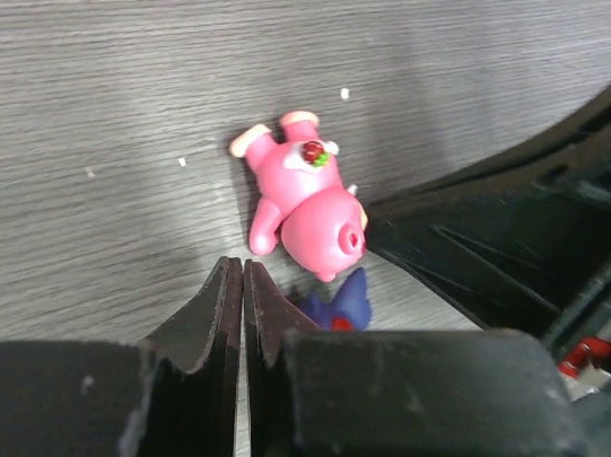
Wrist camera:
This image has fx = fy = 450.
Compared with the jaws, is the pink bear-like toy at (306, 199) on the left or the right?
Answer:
Right.
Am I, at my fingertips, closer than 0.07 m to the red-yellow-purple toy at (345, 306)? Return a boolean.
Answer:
True
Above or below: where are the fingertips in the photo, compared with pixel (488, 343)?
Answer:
Above.
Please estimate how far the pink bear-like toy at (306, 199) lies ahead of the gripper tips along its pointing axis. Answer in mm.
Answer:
29 mm.
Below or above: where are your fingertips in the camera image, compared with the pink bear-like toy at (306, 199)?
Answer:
Below.
